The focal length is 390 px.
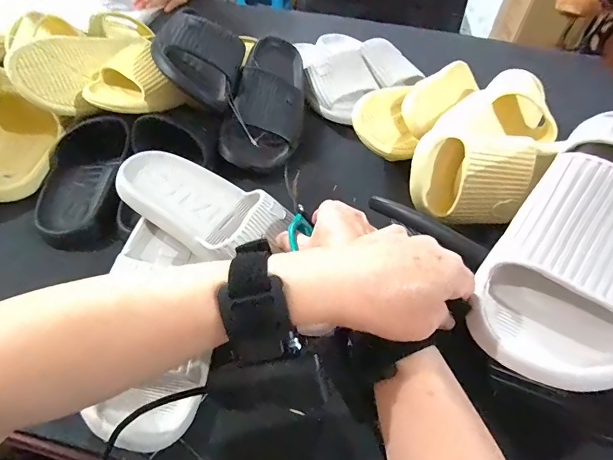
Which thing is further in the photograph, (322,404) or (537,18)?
(537,18)

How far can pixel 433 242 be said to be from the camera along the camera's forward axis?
0.257m

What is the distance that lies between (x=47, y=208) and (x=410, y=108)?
0.479 meters

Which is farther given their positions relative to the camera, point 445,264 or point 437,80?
point 437,80

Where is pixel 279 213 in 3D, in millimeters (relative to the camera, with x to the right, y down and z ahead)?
(-29, -18, 409)

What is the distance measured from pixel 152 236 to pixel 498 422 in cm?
36.7

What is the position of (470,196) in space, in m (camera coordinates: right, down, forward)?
(0.177, -0.036, 0.434)

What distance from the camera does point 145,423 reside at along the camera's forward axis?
301 millimetres

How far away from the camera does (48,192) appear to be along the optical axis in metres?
0.476

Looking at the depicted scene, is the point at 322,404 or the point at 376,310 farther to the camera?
the point at 322,404

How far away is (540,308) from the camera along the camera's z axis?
0.902 ft

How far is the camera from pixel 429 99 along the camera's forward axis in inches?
22.00

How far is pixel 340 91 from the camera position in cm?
63.9

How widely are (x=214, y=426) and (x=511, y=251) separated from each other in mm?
273

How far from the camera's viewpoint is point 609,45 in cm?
114.5

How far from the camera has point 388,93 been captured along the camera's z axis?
1.791 ft

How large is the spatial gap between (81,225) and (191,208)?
13.9 centimetres

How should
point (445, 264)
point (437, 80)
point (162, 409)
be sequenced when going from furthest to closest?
point (437, 80)
point (162, 409)
point (445, 264)

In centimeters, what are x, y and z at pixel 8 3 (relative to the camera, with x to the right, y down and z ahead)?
(-65.5, -49.7, 83.0)

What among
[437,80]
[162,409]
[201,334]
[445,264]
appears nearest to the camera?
[201,334]

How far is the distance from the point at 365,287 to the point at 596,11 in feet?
3.451

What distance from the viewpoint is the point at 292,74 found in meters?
0.644

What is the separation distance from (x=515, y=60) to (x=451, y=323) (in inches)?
33.98
